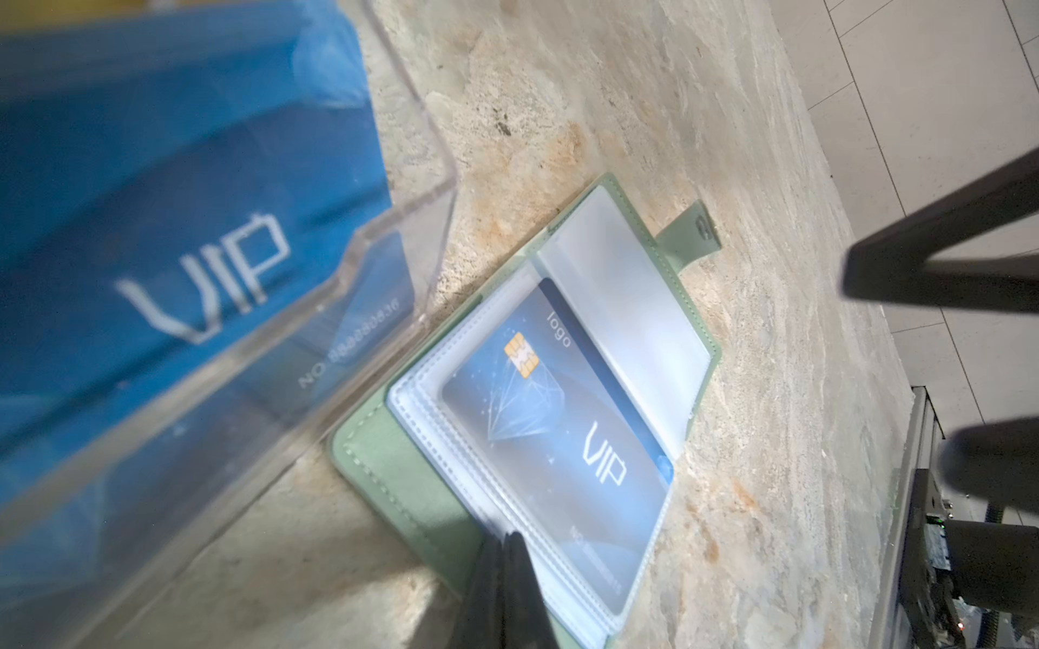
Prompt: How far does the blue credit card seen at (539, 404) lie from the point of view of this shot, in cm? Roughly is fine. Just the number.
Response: 11

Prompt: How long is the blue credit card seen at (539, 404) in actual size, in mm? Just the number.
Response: 85

